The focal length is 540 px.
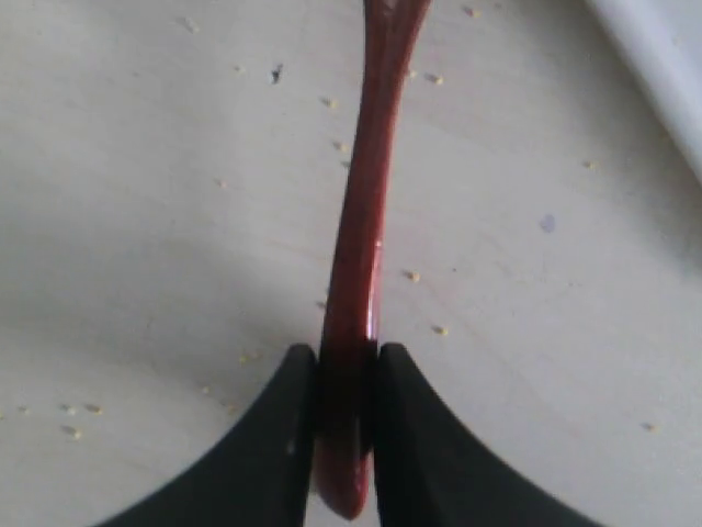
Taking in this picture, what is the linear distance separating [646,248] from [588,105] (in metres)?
0.039

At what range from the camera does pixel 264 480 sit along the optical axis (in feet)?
0.225

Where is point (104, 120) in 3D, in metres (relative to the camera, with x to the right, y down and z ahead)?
(-0.057, -0.028, 0.127)

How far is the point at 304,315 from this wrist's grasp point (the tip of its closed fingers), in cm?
2.1

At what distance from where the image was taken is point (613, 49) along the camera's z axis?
0.136 metres

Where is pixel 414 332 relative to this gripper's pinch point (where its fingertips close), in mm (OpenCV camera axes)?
(17, -9, 14)

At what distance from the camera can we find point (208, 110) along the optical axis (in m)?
0.129

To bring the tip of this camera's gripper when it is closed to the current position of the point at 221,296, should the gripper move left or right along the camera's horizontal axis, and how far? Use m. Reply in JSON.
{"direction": "left", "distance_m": 0.030}

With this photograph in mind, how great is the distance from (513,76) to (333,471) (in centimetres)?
10.1

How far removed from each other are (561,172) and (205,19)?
9.4 centimetres

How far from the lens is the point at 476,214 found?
13.5 centimetres

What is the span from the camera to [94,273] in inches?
5.03

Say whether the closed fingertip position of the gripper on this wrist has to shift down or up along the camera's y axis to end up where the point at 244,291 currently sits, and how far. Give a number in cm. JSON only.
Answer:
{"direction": "up", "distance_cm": 2.0}

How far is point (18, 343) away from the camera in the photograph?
0.127 m

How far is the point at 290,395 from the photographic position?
0.303ft

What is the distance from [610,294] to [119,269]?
12.1 cm

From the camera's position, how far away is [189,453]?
131 mm

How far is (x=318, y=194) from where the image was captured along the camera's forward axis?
0.432 ft

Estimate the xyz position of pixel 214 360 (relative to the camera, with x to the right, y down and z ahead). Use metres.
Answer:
(-0.032, 0.029, 0.131)

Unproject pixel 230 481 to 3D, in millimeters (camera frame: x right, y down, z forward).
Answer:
(-15, 30, 69)

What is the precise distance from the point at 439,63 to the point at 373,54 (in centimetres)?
3.6

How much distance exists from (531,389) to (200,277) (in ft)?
0.285
